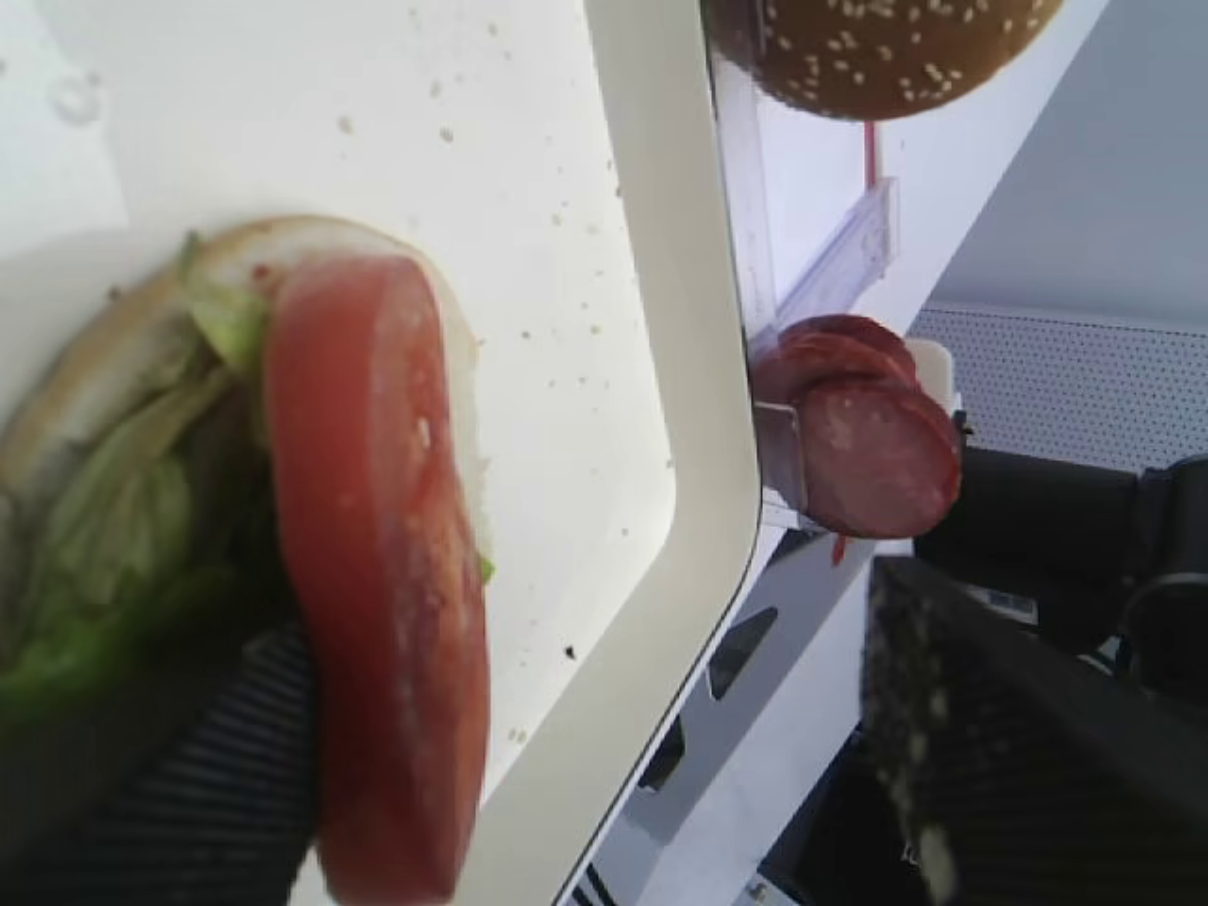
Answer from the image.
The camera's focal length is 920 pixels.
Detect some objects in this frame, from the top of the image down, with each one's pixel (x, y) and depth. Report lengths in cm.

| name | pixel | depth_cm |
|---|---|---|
| sesame seed bun | [838, 59] | 20.7 |
| clear plastic container | [810, 229] | 34.3 |
| white tray | [599, 297] | 22.6 |
| salami slice | [867, 331] | 27.9 |
| salami slice | [803, 357] | 26.9 |
| bread bun half | [116, 361] | 11.7 |
| salami slice | [880, 459] | 26.2 |

